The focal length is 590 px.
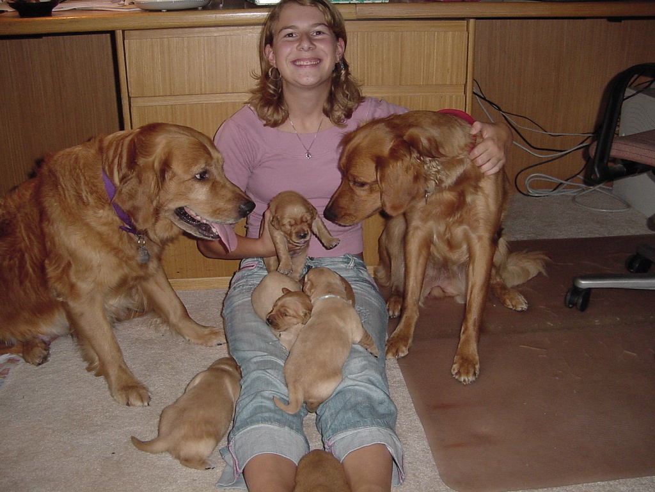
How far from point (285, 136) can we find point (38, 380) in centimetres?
137

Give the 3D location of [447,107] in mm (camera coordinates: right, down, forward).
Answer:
(562, -649, 2748)

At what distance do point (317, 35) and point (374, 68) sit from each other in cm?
48

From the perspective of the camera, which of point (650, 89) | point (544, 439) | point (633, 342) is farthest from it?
point (650, 89)

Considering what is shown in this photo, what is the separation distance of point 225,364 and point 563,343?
1.37 meters

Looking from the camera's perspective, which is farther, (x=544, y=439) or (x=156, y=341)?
(x=156, y=341)

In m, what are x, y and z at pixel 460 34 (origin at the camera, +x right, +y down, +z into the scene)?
(0.60, -0.95, 2.64)

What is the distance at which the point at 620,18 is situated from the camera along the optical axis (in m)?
3.75

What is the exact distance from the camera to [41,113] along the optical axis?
357 centimetres

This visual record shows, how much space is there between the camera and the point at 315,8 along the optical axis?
7.47 ft

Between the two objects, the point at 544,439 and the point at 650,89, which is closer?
the point at 544,439

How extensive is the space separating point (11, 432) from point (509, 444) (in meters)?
1.64

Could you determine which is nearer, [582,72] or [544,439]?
[544,439]

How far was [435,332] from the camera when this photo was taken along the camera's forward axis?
2523 millimetres

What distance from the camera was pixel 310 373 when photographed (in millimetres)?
1717

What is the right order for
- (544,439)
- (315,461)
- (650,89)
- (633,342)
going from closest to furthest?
(315,461), (544,439), (633,342), (650,89)

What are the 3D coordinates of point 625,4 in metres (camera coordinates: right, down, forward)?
(1.37, -1.11, 2.69)

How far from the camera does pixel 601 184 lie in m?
4.25

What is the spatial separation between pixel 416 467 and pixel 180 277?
1.66 meters

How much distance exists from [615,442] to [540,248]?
160cm

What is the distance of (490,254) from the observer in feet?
7.65

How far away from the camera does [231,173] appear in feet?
7.84

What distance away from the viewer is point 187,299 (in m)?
2.91
